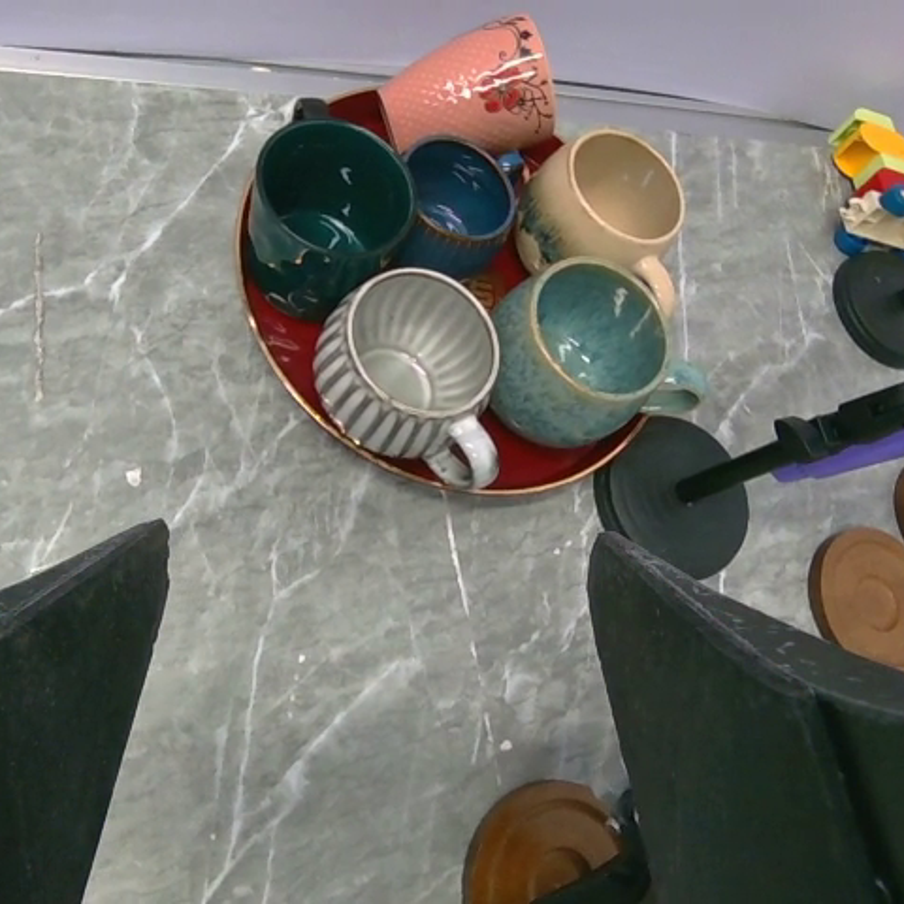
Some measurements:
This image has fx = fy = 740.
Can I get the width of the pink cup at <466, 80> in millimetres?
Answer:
~69 mm.
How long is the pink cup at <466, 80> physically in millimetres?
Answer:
~107 mm.
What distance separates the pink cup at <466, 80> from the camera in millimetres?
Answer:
~458 mm.
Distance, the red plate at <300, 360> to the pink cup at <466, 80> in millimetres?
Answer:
~205 mm.
